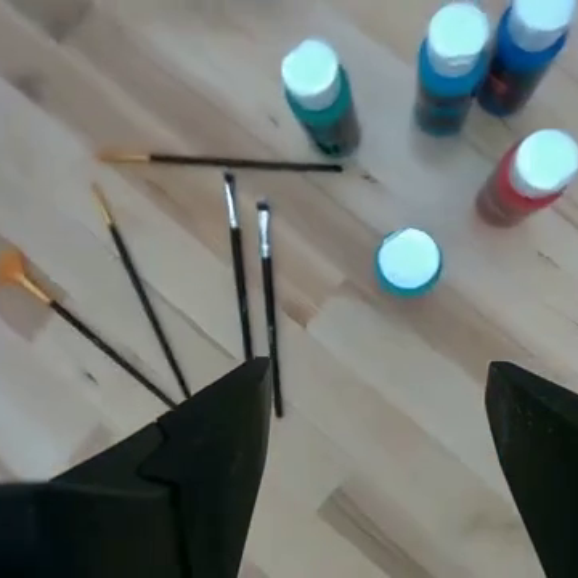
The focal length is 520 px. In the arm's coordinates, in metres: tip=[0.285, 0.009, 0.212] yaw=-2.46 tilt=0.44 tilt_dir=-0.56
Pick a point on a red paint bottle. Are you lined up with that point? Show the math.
Red paint bottle: pixel (530, 179)
Going straight down, the gripper lands at: (404, 339)
Offset right in the picture ≈ 0.057 m
Offset up in the picture ≈ 0.075 m
Picture right, in the arm's axes = (cos(yaw), sin(yaw)) = (cos(-2.46), sin(-2.46)) = (-0.777, -0.630)
Picture up, in the arm's axes = (-sin(yaw), cos(yaw)) = (0.630, -0.777)
Move = offset right · picture right + offset up · picture up = 0.057 · (-0.777, -0.630) + 0.075 · (0.630, -0.777) = (0.003, -0.094) m
New position = tip + move = (0.285, 0.009) + (0.003, -0.094) = (0.288, -0.085) m
Length of the move = √(0.003² + (-0.094)²) = 0.094 m
Lined up (within 0.02 m)? 0.094 ≥ 0.02, so no
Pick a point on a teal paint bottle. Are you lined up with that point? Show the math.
Teal paint bottle: pixel (317, 81)
Going straight down, the gripper lands at: (404, 339)
Offset right in the picture ≈ -0.038 m
Offset up in the picture ≈ 0.123 m
Picture right, in the arm's axes = (cos(yaw), sin(yaw)) = (cos(-2.46), sin(-2.46)) = (-0.777, -0.630)
Picture up, in the arm's axes = (-sin(yaw), cos(yaw)) = (0.630, -0.777)
Move = offset right · picture right + offset up · picture up = -0.038 · (-0.777, -0.630) + 0.123 · (0.630, -0.777) = (0.107, -0.072) m
New position = tip + move = (0.285, 0.009) + (0.107, -0.072) = (0.392, -0.063) m
Length of the move = √(0.107² + (-0.072)²) = 0.129 m
Lined up (within 0.02 m)? 0.129 ≥ 0.02, so no
